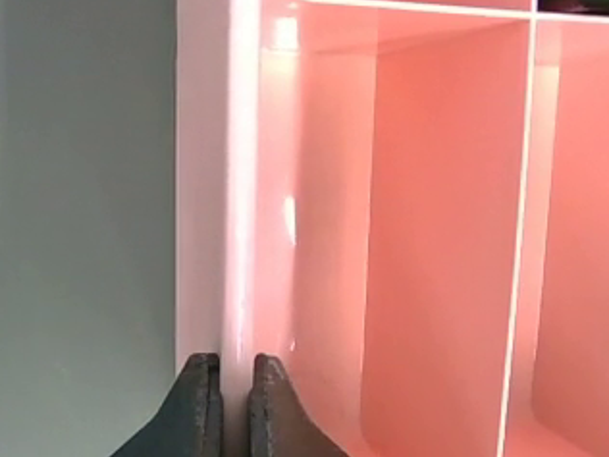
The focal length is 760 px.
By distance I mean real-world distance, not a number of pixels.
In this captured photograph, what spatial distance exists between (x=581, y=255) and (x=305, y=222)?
0.076 meters

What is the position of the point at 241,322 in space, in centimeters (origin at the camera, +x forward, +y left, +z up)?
(11.7, 1.0, -1.5)

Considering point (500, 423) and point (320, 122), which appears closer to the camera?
point (500, 423)

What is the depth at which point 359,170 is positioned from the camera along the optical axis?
20.1 cm

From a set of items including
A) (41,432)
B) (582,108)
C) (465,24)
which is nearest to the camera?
(465,24)

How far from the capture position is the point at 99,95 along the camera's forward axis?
0.607 feet

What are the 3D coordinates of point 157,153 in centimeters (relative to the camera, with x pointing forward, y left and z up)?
(19.2, 3.8, 1.9)

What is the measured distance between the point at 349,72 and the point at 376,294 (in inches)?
2.27

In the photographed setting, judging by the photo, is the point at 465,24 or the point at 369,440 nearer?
the point at 465,24

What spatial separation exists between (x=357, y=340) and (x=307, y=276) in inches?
0.89

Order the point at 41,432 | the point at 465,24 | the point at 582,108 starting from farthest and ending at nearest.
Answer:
the point at 582,108 > the point at 41,432 > the point at 465,24

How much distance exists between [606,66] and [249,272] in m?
0.131

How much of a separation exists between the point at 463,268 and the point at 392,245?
0.026m

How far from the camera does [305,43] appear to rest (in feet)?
0.597

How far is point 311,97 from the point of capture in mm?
196

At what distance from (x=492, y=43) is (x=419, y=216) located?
0.142ft

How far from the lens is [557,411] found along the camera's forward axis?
216 mm

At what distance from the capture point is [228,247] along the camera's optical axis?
0.381 ft

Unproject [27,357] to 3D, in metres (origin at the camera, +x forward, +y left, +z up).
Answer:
(0.186, 0.071, -0.033)

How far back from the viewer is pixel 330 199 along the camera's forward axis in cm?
19.9

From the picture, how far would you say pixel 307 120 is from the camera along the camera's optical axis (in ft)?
0.643

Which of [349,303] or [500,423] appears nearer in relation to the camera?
[500,423]

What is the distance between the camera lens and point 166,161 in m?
0.193
